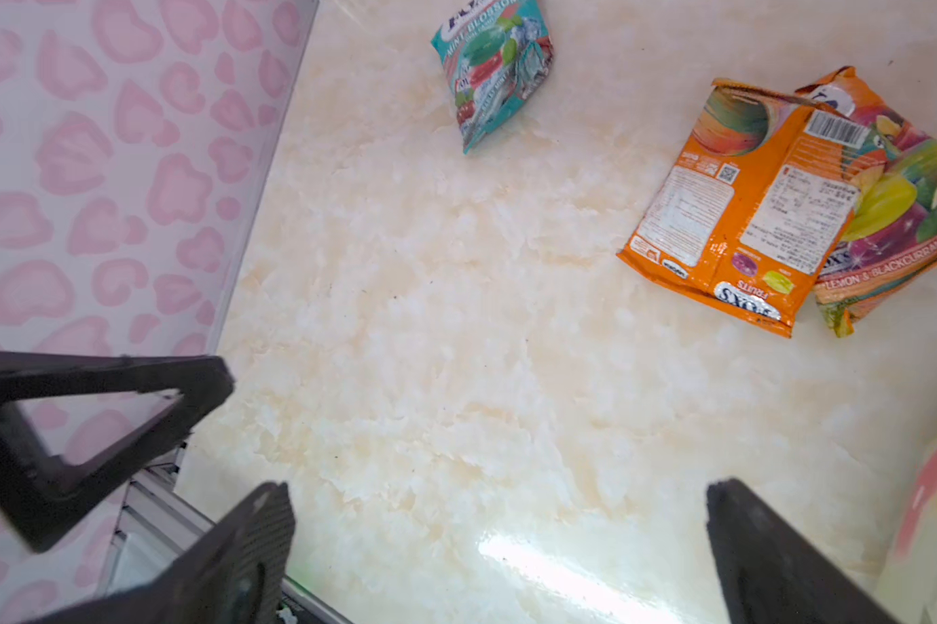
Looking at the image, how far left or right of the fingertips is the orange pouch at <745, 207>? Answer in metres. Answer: 0.183 metres right
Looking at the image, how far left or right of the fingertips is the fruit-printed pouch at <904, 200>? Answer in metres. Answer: 0.261 metres right
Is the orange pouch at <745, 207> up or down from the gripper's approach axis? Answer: down
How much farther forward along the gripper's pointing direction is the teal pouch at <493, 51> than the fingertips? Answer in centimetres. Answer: 42.8 centimetres
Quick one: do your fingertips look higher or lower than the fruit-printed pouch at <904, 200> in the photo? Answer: lower
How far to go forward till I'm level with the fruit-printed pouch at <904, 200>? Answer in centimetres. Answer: 20.4 centimetres
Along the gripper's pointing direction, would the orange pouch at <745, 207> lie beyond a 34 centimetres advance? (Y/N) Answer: N
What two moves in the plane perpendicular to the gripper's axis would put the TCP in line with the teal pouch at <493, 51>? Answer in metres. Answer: 0.005 metres right / 0.047 metres up
